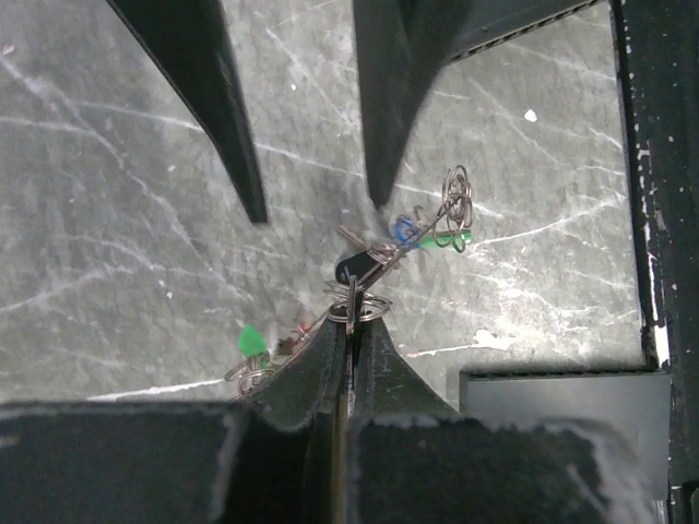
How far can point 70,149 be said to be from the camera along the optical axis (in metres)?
0.355

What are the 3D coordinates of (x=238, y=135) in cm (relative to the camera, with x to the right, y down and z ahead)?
(-2.7, -3.1, 11.8)

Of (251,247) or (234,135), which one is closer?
(234,135)

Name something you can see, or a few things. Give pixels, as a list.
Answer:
- keyring (412, 233)

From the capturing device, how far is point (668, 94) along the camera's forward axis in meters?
0.356

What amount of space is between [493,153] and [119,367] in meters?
0.325

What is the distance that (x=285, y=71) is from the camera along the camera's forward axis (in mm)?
354

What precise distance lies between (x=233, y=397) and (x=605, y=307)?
300 millimetres

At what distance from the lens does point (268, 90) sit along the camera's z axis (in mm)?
354

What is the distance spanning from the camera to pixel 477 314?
362mm

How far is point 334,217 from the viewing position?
35.8 cm

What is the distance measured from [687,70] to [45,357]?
1.774ft

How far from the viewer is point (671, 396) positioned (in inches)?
14.37

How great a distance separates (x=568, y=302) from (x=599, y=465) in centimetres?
36.7

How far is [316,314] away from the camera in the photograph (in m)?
0.360

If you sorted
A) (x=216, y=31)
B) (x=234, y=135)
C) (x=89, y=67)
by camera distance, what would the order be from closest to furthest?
(x=216, y=31), (x=234, y=135), (x=89, y=67)

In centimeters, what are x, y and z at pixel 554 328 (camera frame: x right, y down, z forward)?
(16.2, 5.2, 36.3)
